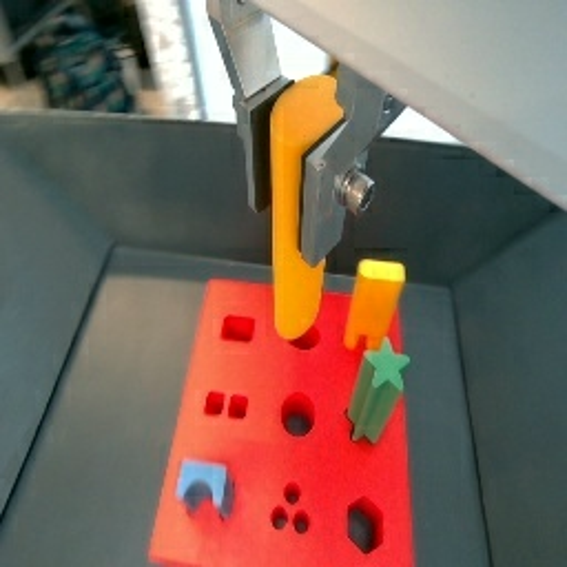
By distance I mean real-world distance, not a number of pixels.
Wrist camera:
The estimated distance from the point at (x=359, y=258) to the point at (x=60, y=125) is 40.2 centimeters.
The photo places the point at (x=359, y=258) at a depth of 47.5 centimeters.
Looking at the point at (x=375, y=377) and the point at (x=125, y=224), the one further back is the point at (x=125, y=224).
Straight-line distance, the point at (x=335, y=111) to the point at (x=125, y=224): 44.2 centimeters.
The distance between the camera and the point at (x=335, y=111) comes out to 12.9 centimeters.
